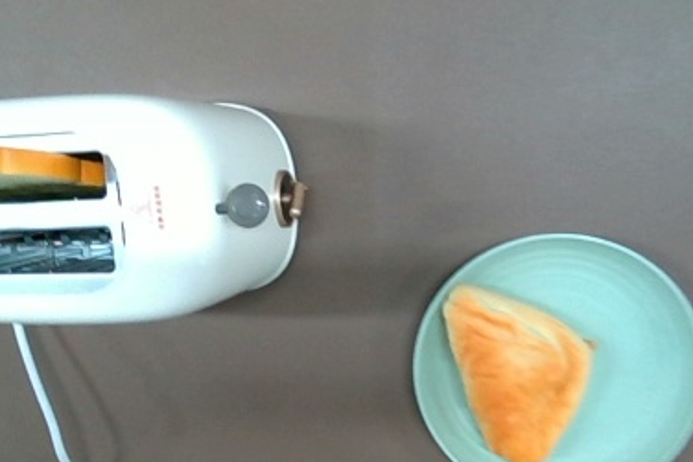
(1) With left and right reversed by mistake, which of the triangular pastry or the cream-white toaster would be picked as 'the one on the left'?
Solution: The triangular pastry
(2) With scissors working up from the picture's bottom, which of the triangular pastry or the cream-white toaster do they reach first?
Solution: The triangular pastry
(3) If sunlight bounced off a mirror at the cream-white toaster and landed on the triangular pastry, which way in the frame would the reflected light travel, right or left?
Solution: Right
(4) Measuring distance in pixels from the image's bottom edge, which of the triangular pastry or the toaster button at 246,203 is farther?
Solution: The toaster button
